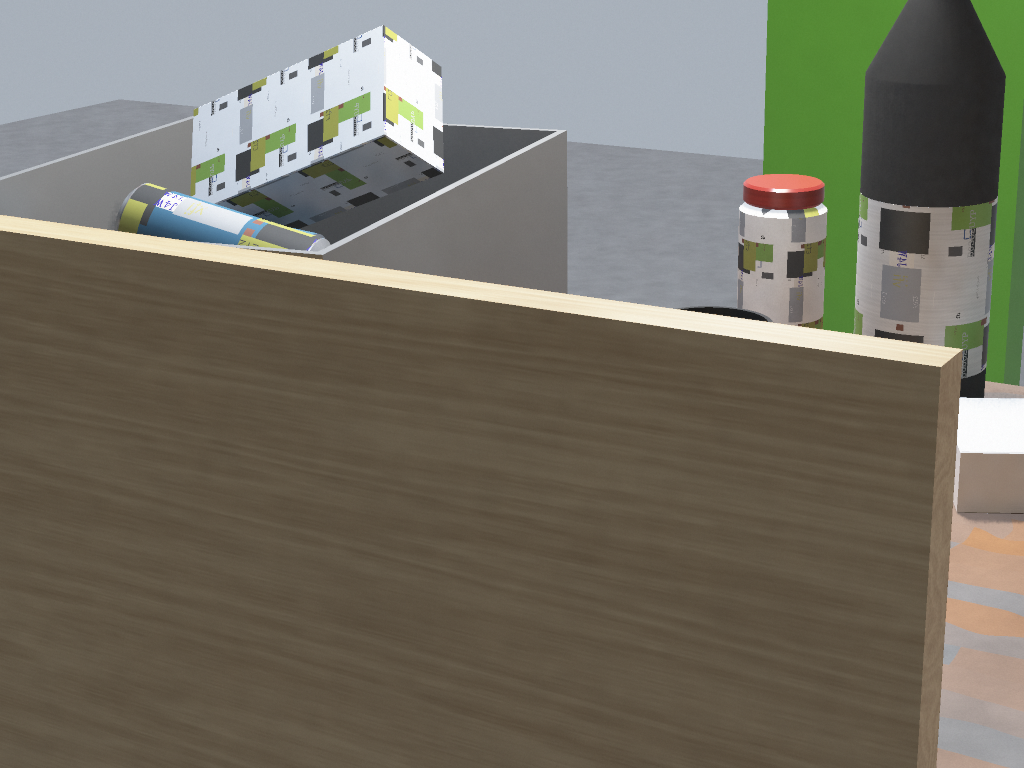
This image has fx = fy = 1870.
**Question:** How far into the scene is the box at pixel column 323, row 133, counting from the camera?
**Answer:** The z-distance from the camera to the box at pixel column 323, row 133 is 1.24 m.

**Question:** What's the z-distance of the jar at pixel column 783, row 249 from the camera?
**Answer:** Relative to the camera, the jar at pixel column 783, row 249 sits at a depth of 1.32 m.

**Question:** Point column 302, row 168: more than 0.6 m from the lens or not? (Y/N)
**Answer:** Y

**Question:** How far is the box at pixel column 323, row 133 away from point column 503, row 243?
**Answer:** The Euclidean distance from the box at pixel column 323, row 133 to point column 503, row 243 measures 0.14 m.

**Question:** I need the actual distance from point column 1011, row 249 to the jar at pixel column 783, row 249, not the on-screen one.
**Answer:** The estimated distance from the jar at pixel column 783, row 249 to point column 1011, row 249 is 1.31 m.

**Question:** Point column 120, row 157: less than 2.4 m from camera? (Y/N)
**Answer:** Y

**Question:** Need depth of point column 323, row 224 from the camera.
**Answer:** The distance from the camera to point column 323, row 224 is 1.46 m.

